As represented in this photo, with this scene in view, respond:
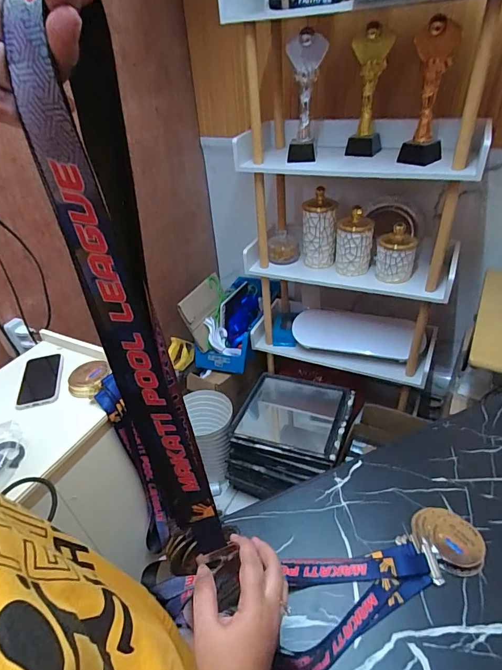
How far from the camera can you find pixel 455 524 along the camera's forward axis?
1.964 feet

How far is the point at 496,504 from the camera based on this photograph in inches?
25.01

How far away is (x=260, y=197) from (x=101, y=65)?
1018 mm

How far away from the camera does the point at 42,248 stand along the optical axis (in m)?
1.024

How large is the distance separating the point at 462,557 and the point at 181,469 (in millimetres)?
484

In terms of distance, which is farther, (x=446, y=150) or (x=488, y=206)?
(x=488, y=206)

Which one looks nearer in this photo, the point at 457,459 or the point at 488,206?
the point at 457,459

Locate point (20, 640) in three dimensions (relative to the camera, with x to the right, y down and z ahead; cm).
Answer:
(-10.2, 13.5, 17.2)

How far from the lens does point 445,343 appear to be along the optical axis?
1482mm

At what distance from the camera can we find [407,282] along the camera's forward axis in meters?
1.140

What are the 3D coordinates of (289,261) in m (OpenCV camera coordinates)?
(0.122, -0.229, 1.272)

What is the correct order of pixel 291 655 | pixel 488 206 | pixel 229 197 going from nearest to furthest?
pixel 291 655, pixel 488 206, pixel 229 197

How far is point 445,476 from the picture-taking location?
26.69 inches

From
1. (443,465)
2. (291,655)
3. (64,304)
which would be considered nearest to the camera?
(291,655)

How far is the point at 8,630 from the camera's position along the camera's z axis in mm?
172

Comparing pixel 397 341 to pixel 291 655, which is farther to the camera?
pixel 397 341

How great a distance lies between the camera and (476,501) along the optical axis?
64.1 cm

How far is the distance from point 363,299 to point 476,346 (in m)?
0.526

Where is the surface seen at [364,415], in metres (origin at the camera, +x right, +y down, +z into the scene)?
(0.411, 0.296, 1.440)

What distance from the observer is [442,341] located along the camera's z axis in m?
1.484

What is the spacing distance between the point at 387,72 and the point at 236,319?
869 mm

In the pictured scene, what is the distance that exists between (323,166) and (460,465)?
2.513ft

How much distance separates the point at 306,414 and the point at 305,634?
104.8 cm
